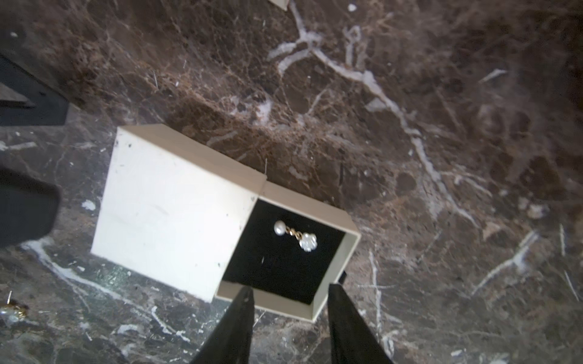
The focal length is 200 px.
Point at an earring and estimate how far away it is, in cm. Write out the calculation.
Position in the image: (306, 238)
Edge pixels: (273, 227), (317, 245)
Apparent span = √((317 − 273)² + (245 − 227)²) = 48 px
Physical span ≈ 3.3 cm
Depth = focal length × physical span / apparent span = 200 × 3.3 / 48 = 13.8 cm
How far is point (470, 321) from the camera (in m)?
0.19
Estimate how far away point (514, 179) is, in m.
0.15
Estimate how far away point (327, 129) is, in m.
0.14
